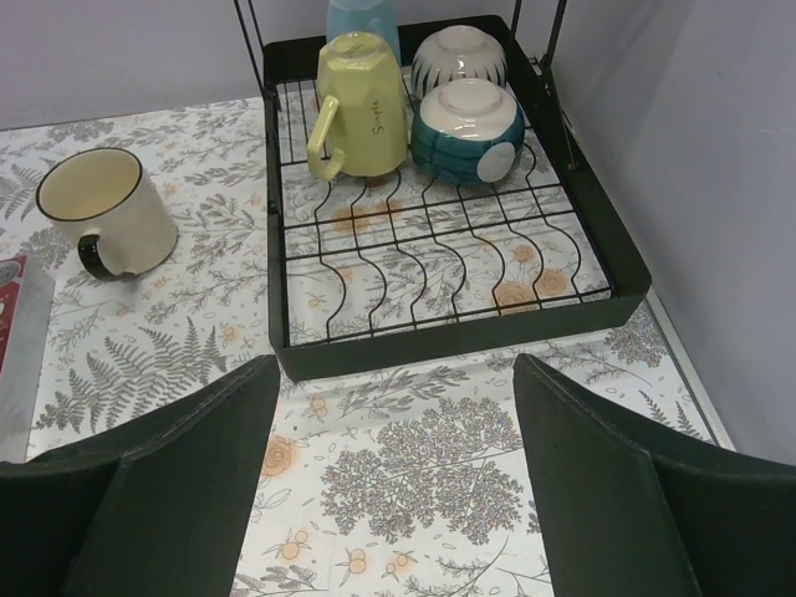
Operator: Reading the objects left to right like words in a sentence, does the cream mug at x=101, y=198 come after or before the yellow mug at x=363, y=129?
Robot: Before.
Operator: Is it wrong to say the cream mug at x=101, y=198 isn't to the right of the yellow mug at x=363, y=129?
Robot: No.
